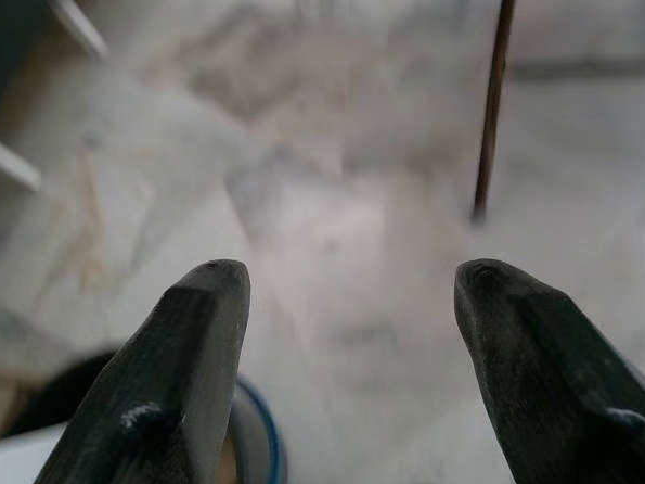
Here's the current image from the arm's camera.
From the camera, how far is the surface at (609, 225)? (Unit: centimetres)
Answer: 78.3 cm
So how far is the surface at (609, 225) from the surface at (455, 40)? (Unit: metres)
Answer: 0.471 m
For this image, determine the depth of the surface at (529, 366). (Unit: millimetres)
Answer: 68 mm
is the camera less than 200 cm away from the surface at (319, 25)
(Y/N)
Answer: Y
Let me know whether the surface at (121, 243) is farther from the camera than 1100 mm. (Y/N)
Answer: N
